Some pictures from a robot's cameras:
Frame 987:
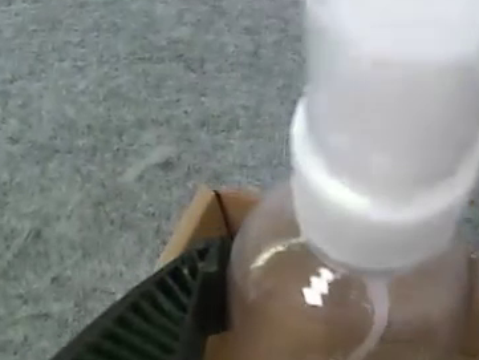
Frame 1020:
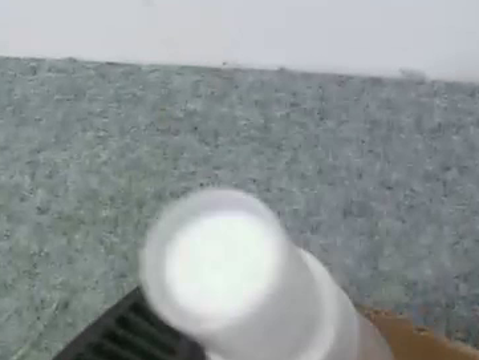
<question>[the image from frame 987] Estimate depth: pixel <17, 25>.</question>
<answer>roughly 0.326 m</answer>
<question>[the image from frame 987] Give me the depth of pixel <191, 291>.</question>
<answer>roughly 0.112 m</answer>
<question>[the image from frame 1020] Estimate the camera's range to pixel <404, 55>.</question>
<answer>roughly 0.412 m</answer>
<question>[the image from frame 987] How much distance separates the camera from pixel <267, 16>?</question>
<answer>roughly 0.307 m</answer>
